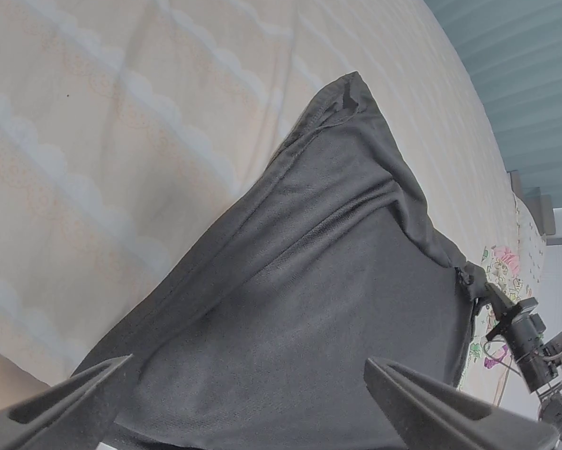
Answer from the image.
Can you tell how far the point at (27, 243) is from the camera, in inches? Round it. Digits only.
4
Which is further into the scene, the point at (161, 177) or the point at (273, 129)?
point at (273, 129)
What depth would a depth sensor at the camera report for the point at (179, 22), in inches? Round it. Digits only.
6
Can you tell how far the point at (119, 110) is from the camera, in inches? Round it. Digits only.
5
Between the point at (82, 192) and the point at (355, 43), what's closest to the camera?
point at (82, 192)
Determine the distance from the point at (273, 129) to the point at (27, 243). Give it in inches. Round it. Digits only.
7
